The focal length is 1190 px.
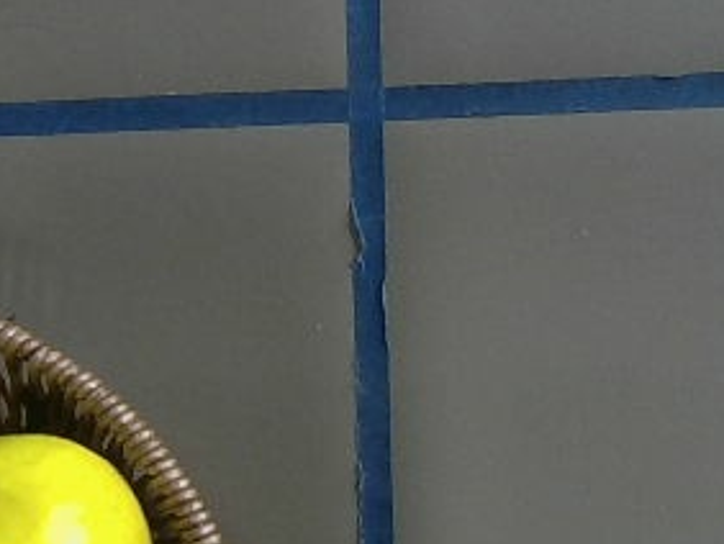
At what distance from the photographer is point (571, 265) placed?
0.34 metres

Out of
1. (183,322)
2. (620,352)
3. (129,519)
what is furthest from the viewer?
(183,322)

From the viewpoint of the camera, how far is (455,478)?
348mm

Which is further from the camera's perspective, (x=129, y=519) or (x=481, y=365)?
(x=481, y=365)

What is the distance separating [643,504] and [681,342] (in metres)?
0.05

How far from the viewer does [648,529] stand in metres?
0.34

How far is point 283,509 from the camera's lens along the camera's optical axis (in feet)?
1.17

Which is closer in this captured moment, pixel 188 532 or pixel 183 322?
pixel 188 532

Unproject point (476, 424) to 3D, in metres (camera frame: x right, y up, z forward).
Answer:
(0.033, -0.045, 0.347)

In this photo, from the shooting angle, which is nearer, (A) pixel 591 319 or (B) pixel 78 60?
(A) pixel 591 319

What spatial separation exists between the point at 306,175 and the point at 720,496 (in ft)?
0.50

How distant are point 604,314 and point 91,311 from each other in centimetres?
15.3

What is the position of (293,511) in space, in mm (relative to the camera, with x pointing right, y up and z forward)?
(-20, -71, 356)

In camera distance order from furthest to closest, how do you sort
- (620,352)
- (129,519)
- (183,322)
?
(183,322) → (620,352) → (129,519)

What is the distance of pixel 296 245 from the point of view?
356mm

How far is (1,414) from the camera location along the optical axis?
1.175 ft

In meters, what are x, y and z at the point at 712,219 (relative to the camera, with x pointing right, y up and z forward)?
(0.101, 0.015, 0.334)

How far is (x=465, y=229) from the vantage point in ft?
1.14

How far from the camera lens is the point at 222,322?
36.0cm

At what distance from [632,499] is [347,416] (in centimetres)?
8.7

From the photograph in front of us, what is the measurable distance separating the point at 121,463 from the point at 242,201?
0.277 feet

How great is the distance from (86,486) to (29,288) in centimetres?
8.7

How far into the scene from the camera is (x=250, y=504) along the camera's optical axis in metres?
0.36
